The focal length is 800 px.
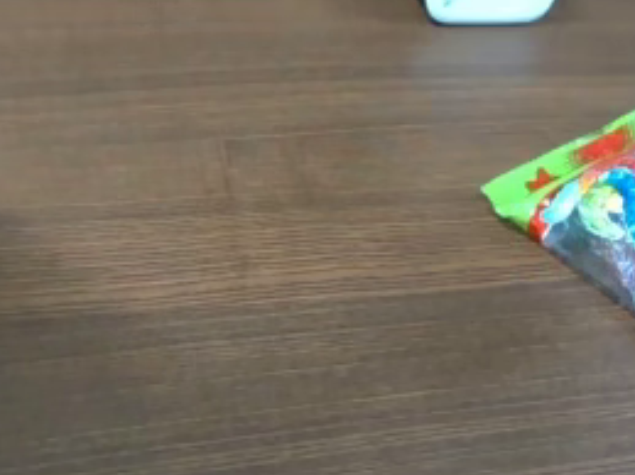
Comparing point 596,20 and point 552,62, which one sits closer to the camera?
point 552,62

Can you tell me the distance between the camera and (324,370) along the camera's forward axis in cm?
29.3

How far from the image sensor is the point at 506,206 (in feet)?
1.193

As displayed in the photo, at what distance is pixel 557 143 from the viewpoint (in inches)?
16.32

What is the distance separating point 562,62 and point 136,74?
0.252 metres

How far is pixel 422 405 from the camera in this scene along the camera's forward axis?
0.288 meters

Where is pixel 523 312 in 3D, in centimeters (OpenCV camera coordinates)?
(8.2, 2.9, 32.6)

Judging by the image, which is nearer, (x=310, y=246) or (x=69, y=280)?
(x=69, y=280)

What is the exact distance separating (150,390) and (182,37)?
23.4 centimetres

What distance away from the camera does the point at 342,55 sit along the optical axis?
44.9 centimetres

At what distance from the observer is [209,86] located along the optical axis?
41.1 centimetres

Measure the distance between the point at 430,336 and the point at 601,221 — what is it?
0.302ft

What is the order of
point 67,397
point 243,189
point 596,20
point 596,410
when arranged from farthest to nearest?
1. point 596,20
2. point 243,189
3. point 596,410
4. point 67,397

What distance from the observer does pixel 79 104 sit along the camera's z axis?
1.266ft

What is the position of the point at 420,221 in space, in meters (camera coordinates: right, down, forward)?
(0.045, -0.008, 0.357)

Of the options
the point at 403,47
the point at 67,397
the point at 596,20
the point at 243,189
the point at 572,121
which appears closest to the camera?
the point at 67,397

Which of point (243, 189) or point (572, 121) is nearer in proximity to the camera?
point (243, 189)

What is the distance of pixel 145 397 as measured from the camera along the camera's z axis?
0.898 ft

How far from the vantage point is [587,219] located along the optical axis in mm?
343

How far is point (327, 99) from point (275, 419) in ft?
0.641

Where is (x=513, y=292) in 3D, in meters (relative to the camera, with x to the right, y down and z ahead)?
(0.080, 0.022, 0.333)

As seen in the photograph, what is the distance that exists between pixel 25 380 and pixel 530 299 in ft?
0.648

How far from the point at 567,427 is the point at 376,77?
221 millimetres
